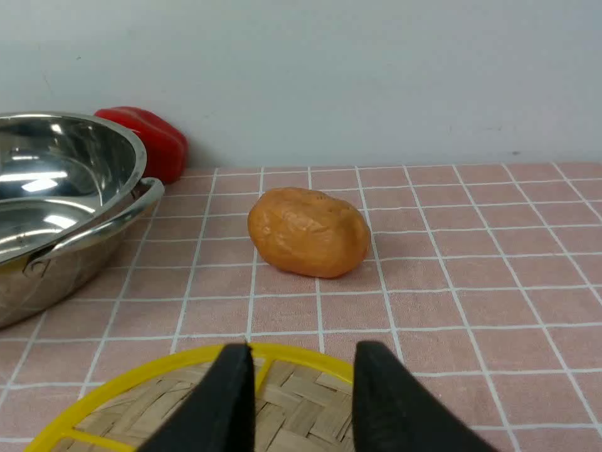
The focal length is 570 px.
The real-world distance between the spot at pixel column 172, row 265 and the spot at pixel column 533, row 122 is approximately 14.4 inches.
The depth of the spot at pixel column 493, row 428 is 12.0 inches.
The distance of the spot at pixel column 88, row 205 from the spot at pixel column 493, row 428 is about 15.0 inches.
Between the spot at pixel column 172, row 265 and the spot at pixel column 64, row 134, the object deeper in the scene is the spot at pixel column 64, row 134.
In this image, the depth of the spot at pixel column 88, row 205 is roughly 20.2 inches.
